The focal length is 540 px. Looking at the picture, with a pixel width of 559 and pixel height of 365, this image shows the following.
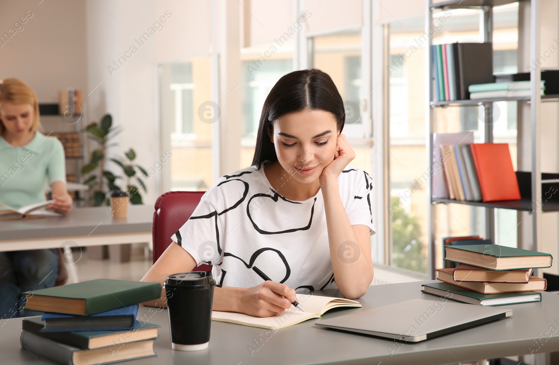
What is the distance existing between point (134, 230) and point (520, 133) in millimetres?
1880

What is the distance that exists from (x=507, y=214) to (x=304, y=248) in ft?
5.74

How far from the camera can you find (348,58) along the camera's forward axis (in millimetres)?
3801

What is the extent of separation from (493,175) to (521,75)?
0.44m

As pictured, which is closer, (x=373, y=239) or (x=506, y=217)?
(x=506, y=217)

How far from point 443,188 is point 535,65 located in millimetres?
740

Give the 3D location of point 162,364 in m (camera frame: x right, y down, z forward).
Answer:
(-0.18, 0.28, 0.84)

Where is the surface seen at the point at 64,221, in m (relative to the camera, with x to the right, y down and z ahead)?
(-1.00, 0.18, 2.52)

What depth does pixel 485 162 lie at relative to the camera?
2400 millimetres

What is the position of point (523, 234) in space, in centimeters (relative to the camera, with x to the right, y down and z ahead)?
(116, 25, 258)

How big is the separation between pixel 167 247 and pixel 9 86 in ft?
6.02

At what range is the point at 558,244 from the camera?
8.47 ft

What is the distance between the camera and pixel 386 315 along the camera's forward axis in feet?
3.42

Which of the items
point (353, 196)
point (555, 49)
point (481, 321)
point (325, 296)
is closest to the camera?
point (481, 321)

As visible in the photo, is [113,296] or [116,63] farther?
[116,63]

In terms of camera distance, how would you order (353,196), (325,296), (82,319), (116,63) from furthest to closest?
(116,63) → (353,196) → (325,296) → (82,319)

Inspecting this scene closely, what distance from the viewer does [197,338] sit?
0.89 m

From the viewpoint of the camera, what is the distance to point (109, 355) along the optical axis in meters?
0.84

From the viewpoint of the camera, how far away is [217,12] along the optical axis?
5.13 m

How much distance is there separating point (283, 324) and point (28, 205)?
2.31 meters

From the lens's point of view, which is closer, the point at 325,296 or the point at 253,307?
the point at 253,307

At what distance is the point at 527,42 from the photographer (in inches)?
99.7

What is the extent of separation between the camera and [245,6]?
4.86 metres
